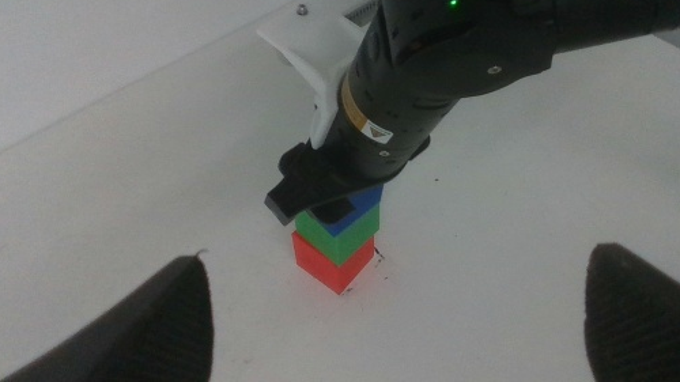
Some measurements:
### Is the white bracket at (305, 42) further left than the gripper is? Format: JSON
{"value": true}

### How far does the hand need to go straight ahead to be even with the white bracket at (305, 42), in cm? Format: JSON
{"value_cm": 24.9}

